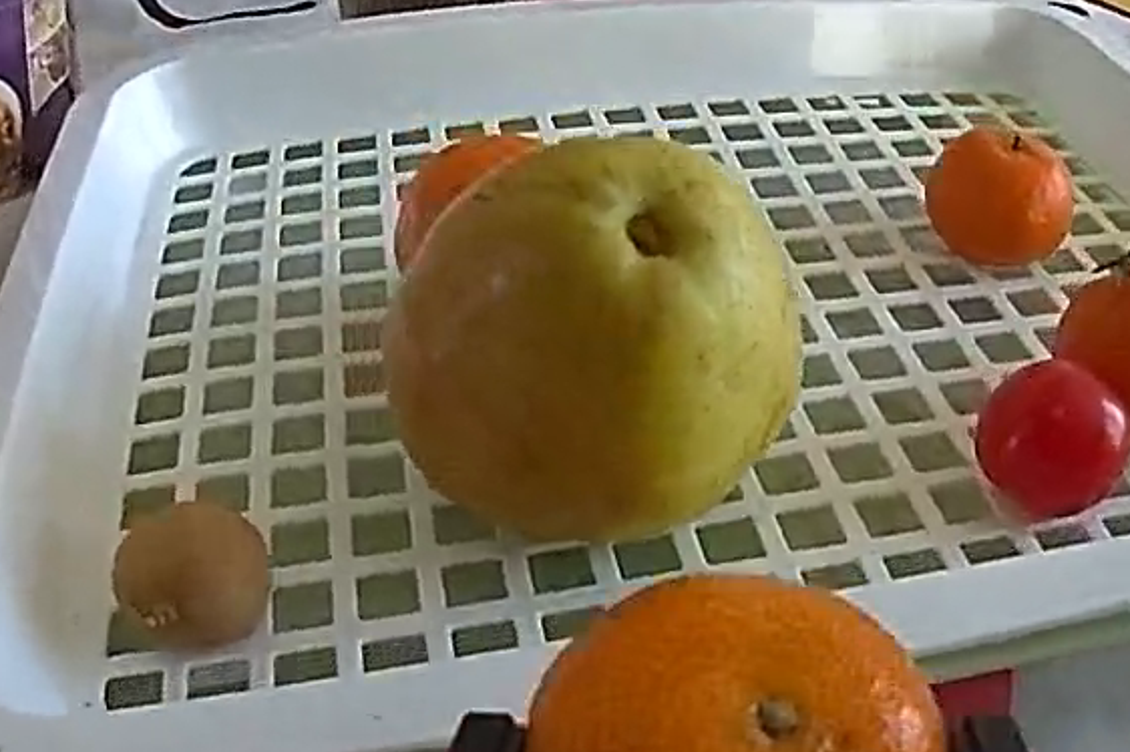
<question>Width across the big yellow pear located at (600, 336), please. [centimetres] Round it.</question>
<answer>7</answer>
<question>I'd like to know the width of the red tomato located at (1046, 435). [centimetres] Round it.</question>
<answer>3</answer>
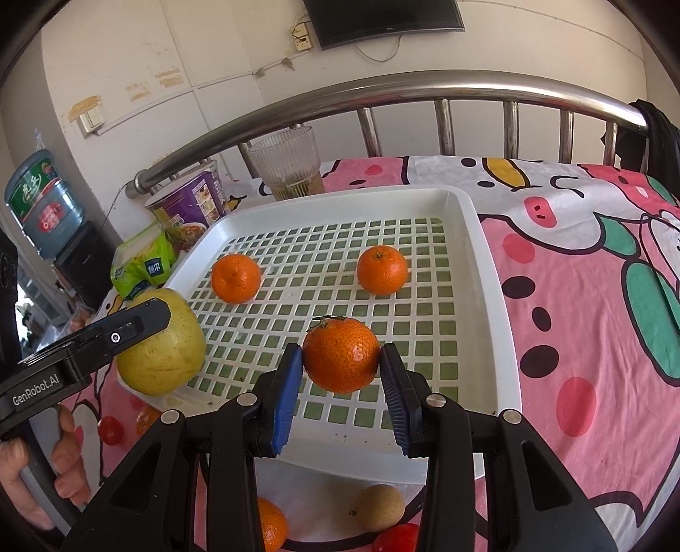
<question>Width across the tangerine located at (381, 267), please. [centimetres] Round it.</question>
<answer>4</answer>
